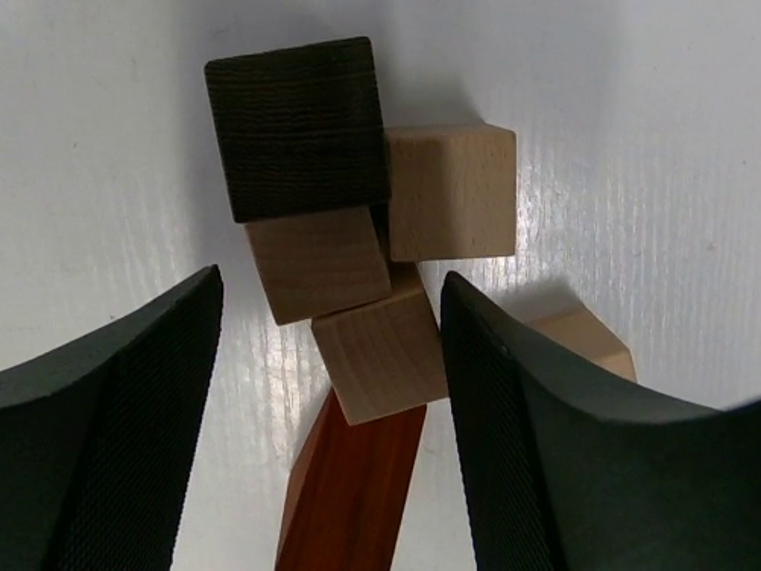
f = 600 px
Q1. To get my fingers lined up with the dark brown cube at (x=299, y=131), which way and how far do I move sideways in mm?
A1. left: 3 mm

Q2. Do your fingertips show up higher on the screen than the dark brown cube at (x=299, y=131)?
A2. no

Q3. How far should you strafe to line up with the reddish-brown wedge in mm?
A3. right: 6 mm

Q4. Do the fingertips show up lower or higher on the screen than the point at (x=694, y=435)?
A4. higher

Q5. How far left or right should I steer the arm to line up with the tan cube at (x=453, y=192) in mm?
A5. right: 29 mm

